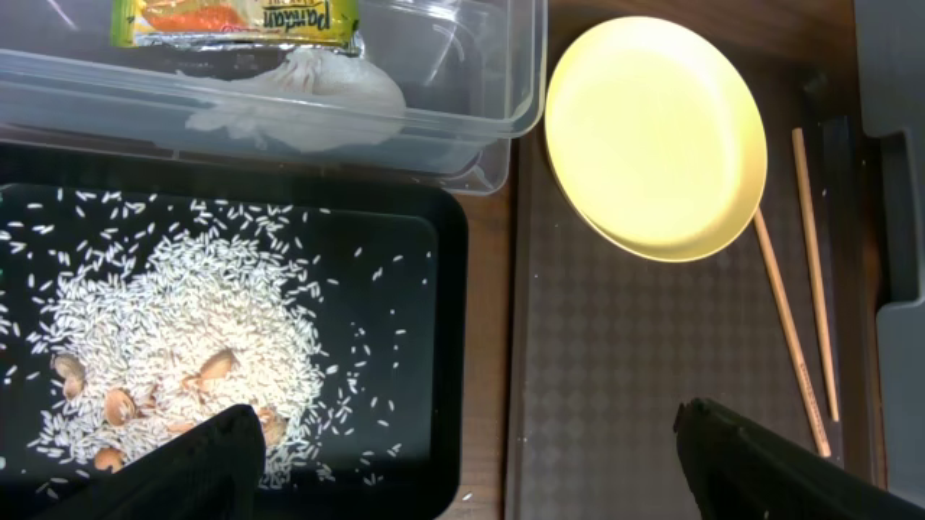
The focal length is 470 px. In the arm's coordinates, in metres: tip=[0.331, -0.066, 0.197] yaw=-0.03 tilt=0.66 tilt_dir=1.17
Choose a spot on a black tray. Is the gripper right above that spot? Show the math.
Black tray: pixel (393, 218)
Where the gripper would land: (374, 363)
Error right in the image ≈ 0.008 m
Error up in the image ≈ 0.091 m
Image right, in the arm's axes = (cos(yaw), sin(yaw)) = (cos(-0.03), sin(-0.03)) = (1.000, -0.030)
Image up, in the arm's axes = (-sin(yaw), cos(yaw)) = (0.030, 1.000)
Move = error right × image right + error up × image up = 0.008 × (1.000, -0.030) + 0.091 × (0.030, 1.000) = (0.011, 0.091) m
Goal = tip + move = (0.331, -0.066) + (0.011, 0.091) = (0.342, 0.025) m
Distance to move = √(0.011² + 0.091²) = 0.092 m
Lined up (within 0.02 m)? 0.092 ≥ 0.02, so no
